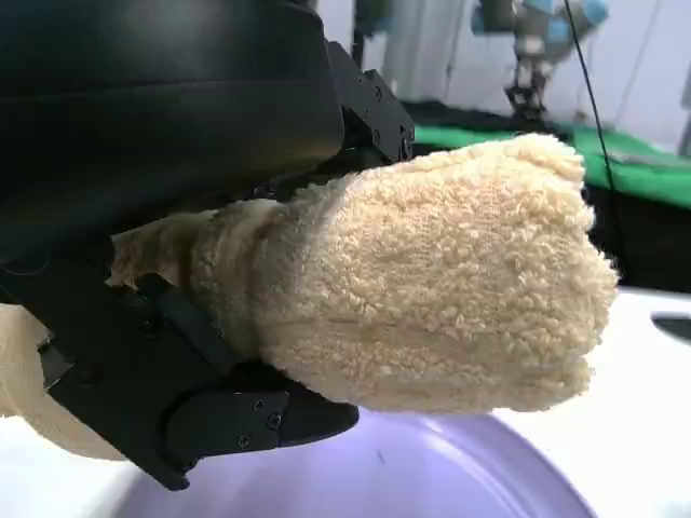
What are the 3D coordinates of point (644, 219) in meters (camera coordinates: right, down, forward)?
(0.486, -0.068, 0.698)

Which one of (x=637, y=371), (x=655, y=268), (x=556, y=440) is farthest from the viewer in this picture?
(x=655, y=268)

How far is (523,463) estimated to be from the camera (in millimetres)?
213

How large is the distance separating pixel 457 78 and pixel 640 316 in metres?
1.480

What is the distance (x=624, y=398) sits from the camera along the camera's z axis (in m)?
0.293

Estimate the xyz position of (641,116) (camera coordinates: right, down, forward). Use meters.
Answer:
(0.989, -0.495, 1.430)

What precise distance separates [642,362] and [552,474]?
19.5cm

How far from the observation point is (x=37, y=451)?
0.215 m

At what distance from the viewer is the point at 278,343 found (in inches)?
3.77

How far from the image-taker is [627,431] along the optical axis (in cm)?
26.3

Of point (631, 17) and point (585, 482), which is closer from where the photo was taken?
point (585, 482)

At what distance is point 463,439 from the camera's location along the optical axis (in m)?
0.237

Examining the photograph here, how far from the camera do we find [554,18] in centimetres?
101.3

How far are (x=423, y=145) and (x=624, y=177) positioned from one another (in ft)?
1.099

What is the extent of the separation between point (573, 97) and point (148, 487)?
1648 mm

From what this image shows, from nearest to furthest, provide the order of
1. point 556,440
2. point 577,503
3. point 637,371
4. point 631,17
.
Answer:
point 577,503, point 556,440, point 637,371, point 631,17

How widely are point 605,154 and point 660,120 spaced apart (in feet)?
3.141

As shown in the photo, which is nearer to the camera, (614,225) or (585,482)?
(585,482)

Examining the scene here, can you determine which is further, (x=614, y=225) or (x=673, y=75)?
(x=673, y=75)

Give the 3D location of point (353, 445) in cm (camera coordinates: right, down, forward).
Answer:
(0.1, 10.3, 23.6)

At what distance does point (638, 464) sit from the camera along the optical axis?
23.9 centimetres

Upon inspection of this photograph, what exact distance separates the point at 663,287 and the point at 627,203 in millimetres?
161

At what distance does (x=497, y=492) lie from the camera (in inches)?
8.33
